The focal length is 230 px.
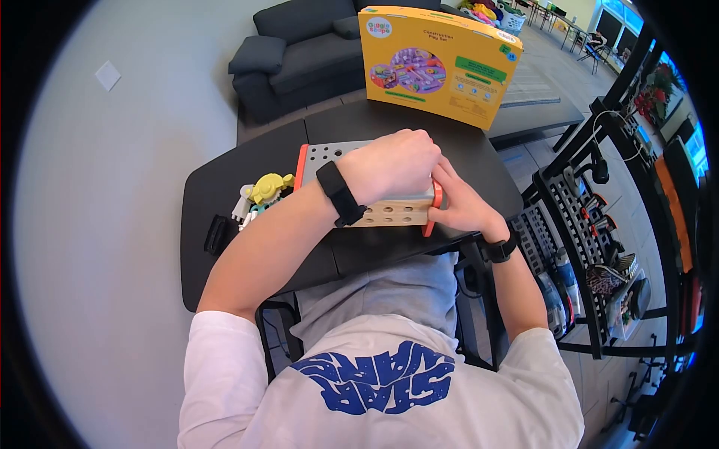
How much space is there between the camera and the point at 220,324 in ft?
0.62

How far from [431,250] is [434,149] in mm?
314

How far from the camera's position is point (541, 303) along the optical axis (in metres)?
0.30

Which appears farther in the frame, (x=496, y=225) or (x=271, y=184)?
(x=271, y=184)

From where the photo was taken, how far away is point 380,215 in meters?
0.41

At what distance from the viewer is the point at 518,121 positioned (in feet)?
3.05

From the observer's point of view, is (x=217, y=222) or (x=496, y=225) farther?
(x=217, y=222)

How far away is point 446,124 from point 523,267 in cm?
50.9

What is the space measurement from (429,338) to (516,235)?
254 millimetres

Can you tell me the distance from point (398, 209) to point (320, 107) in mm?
1510

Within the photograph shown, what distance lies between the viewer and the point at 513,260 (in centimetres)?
31.3

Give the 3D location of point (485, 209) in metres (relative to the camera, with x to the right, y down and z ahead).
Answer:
(0.189, -0.029, 0.322)

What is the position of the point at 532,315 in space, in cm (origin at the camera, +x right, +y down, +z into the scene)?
(29.5, 15.4, 30.1)

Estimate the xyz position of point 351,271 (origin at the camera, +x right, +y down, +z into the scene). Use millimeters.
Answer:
(-30, 99, 515)

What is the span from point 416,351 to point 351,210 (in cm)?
23.0

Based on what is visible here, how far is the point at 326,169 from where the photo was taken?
0.22 meters

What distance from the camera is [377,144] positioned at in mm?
233

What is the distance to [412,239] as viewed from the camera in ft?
1.66

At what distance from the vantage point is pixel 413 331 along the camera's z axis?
15.70 inches

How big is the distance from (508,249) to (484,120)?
429 millimetres
